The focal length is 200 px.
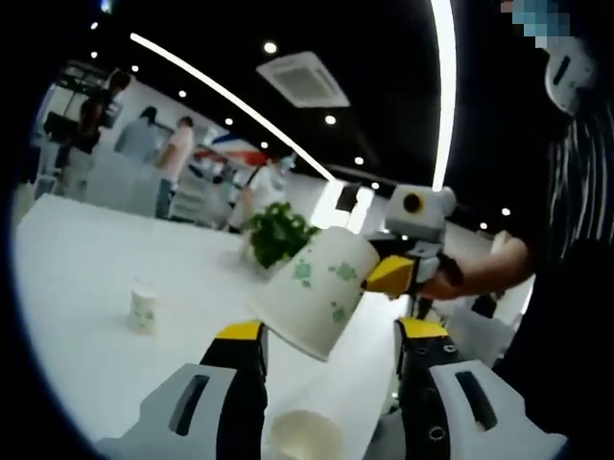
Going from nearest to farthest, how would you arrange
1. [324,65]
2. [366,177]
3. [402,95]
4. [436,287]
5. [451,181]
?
[436,287] → [324,65] → [402,95] → [451,181] → [366,177]

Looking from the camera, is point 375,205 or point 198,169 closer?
point 198,169

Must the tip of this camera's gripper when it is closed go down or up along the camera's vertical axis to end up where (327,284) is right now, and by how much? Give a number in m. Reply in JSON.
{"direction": "up", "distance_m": 0.021}

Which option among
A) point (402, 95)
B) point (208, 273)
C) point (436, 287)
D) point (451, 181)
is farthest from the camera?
point (451, 181)

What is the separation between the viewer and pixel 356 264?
0.130 metres

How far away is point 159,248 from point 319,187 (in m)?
5.894

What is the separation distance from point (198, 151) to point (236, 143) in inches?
47.65

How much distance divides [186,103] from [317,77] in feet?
13.228

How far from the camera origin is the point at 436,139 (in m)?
2.674

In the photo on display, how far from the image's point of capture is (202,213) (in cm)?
212.9

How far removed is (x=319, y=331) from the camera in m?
0.111

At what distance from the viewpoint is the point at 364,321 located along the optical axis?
2.556 feet

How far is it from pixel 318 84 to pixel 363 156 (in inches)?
109.72

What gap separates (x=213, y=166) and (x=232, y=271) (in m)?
4.909

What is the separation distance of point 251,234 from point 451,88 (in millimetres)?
2063

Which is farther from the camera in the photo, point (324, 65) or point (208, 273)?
point (324, 65)

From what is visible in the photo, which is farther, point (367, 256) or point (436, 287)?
point (436, 287)

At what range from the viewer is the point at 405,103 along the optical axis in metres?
2.203

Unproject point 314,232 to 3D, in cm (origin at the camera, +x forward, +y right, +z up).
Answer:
(83.5, -5.2, 1.2)

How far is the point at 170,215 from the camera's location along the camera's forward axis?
1.887 m

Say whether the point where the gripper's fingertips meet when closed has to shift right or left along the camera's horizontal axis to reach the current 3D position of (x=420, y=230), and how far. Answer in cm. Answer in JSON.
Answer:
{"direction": "right", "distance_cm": 11.3}

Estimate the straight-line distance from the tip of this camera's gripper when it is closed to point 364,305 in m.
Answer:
0.947

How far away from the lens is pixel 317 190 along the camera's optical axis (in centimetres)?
623.7

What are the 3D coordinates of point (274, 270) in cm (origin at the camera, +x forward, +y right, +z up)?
(82.1, -21.6, -14.7)

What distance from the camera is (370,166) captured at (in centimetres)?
477.3

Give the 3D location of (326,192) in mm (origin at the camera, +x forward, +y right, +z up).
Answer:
(6119, -6, 1312)

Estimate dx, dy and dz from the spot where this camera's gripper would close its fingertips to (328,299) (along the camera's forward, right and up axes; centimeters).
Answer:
(-0.7, 0.4, 1.2)
